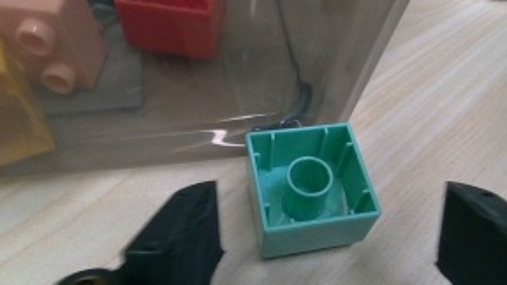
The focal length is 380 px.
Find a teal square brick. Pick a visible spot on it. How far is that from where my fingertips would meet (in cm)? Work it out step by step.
Where the fingertips would meet: pixel (331, 215), depth: about 11.4 cm
Teal square brick: pixel (315, 204), depth: about 10.6 cm
Forward = object depth - fingertip depth = 10.6 - 11.4 = -0.8 cm
Right of the fingertips: about -0.5 cm
Down from the fingertips: about -0.3 cm
Total distance = sqrt(forward^2 + right^2 + down^2) = sqrt((-0.8)^2 + (-0.5)^2 + (-0.3)^2) = 1.0 cm
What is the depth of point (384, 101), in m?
0.15
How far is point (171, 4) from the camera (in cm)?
13.3
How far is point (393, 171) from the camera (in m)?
0.14
